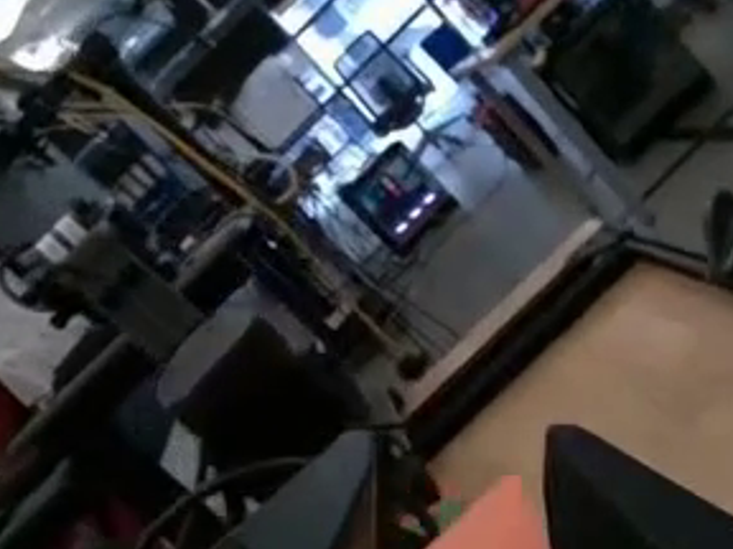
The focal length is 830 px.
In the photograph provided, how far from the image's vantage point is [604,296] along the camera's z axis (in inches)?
30.04

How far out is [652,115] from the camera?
3087 millimetres

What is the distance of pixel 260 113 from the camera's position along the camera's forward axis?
167.49 inches

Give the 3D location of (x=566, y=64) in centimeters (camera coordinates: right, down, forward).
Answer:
(74.6, -78.1, 308.6)

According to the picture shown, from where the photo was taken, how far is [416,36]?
4.178m

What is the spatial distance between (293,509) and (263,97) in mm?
4306

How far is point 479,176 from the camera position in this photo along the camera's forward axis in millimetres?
3839

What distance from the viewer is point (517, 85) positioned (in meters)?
2.548

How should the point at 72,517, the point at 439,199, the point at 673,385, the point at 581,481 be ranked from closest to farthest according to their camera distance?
the point at 581,481, the point at 673,385, the point at 72,517, the point at 439,199

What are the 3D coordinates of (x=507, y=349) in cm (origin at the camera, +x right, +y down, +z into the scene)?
(13.6, 7.2, 78.9)

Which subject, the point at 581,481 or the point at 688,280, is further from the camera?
the point at 688,280

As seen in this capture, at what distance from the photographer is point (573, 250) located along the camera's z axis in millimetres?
840

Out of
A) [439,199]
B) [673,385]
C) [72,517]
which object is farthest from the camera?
[439,199]

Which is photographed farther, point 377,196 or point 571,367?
point 377,196

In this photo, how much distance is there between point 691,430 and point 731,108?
2.581m

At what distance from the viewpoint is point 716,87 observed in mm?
3007

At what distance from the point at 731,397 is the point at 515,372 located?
271mm

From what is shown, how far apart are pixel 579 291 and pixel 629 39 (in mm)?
2574

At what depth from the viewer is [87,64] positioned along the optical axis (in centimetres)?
125.4

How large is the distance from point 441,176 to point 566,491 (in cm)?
379.3

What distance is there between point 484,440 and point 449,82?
142.42 inches

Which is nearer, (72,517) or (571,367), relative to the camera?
(571,367)

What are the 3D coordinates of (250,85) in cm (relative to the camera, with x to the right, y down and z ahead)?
(-58.9, -96.4, 425.8)
